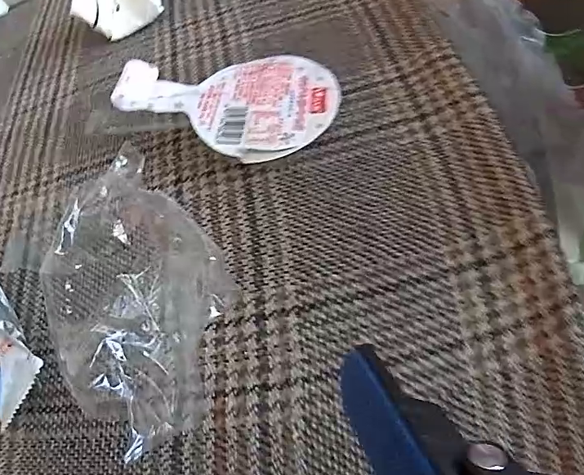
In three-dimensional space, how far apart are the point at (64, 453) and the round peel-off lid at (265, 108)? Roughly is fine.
~174 millimeters.
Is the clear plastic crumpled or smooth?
Crumpled
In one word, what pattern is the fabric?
Plaid
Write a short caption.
A printed round lid and clear plastic lie on brown checked cloth.
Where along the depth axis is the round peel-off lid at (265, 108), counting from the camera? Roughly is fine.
~224 millimeters.
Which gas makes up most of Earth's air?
Nitrogen
